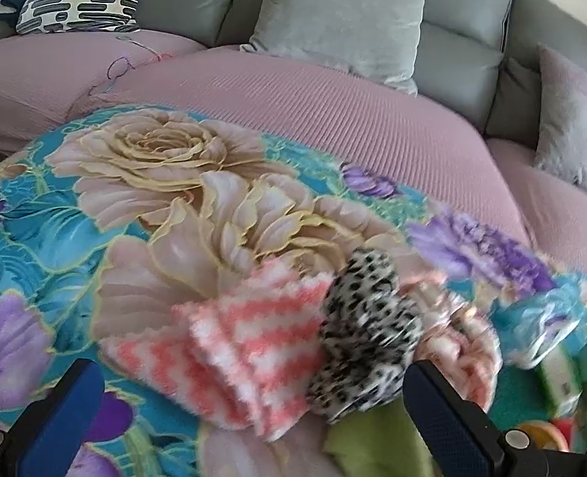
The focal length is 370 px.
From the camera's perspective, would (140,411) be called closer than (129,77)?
Yes

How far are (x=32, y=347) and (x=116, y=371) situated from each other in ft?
0.187

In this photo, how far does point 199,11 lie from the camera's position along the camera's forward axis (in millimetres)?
905

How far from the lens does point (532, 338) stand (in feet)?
0.629

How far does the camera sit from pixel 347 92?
1.996ft

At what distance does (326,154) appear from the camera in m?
0.428

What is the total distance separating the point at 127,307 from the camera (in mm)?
204

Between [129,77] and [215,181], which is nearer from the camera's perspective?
[215,181]

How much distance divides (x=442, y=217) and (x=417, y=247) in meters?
0.078

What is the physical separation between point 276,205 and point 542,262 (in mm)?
330

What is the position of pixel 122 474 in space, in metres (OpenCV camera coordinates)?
(-0.079, 0.113, 0.132)

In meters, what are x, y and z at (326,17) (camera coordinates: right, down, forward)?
(0.090, -0.507, 0.724)

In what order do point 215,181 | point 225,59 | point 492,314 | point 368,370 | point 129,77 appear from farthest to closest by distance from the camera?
point 225,59 → point 129,77 → point 215,181 → point 492,314 → point 368,370

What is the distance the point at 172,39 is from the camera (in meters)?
0.854

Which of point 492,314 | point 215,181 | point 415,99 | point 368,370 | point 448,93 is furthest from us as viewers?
point 448,93

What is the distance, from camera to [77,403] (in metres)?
0.079

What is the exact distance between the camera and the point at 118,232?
0.238 m

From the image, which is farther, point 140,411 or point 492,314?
point 492,314

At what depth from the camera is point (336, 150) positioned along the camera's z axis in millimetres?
449

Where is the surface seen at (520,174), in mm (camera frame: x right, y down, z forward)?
(484, -141, 656)

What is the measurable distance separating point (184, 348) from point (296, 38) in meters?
0.752

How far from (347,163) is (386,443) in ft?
1.065

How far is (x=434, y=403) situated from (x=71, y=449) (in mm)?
101
